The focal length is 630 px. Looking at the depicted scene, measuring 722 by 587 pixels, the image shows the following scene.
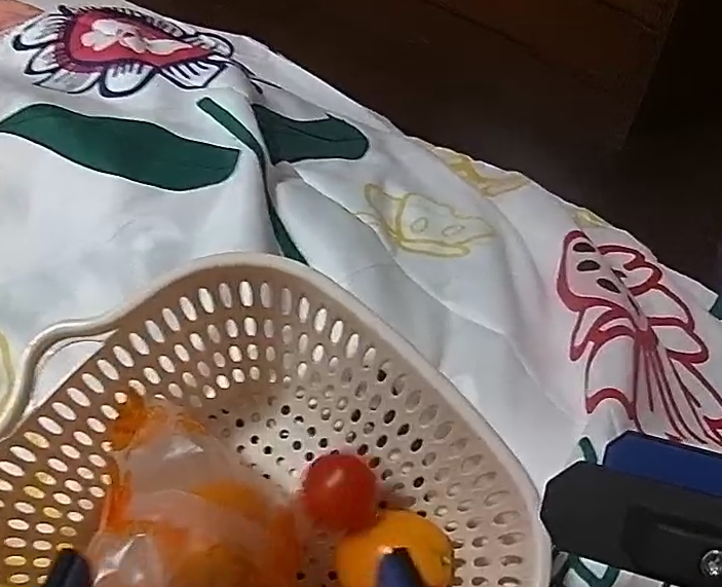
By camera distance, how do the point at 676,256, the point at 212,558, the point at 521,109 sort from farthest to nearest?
the point at 521,109 > the point at 676,256 > the point at 212,558

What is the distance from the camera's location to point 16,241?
28.7 cm

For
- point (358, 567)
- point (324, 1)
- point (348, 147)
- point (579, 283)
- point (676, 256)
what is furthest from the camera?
point (324, 1)

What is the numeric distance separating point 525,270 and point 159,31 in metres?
0.40

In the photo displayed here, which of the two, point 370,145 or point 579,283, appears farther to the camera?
point 370,145

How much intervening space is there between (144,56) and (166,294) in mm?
330

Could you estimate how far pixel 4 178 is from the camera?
0.30 metres

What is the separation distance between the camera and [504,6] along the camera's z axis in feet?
5.21

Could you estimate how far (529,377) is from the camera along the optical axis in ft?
0.89

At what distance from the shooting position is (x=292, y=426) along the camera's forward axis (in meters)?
0.25

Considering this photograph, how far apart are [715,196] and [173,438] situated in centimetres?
168.0

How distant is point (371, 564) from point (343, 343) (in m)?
0.08

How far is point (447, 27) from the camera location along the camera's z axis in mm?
1748

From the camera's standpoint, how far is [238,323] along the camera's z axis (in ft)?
0.75

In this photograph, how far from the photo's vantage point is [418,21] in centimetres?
179.8

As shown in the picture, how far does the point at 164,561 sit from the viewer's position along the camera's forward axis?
6.90 inches

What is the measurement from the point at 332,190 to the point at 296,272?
0.509 feet

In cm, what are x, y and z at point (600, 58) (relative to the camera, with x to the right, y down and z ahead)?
(64.3, -62.5, 149.8)

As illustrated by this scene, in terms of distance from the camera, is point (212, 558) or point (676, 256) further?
point (676, 256)

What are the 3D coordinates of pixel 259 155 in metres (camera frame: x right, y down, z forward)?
(-0.051, -0.073, 0.324)

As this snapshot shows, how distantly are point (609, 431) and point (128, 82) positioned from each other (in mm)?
376

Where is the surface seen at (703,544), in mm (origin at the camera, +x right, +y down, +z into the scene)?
(65, 41, 97)

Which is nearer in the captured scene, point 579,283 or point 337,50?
point 579,283
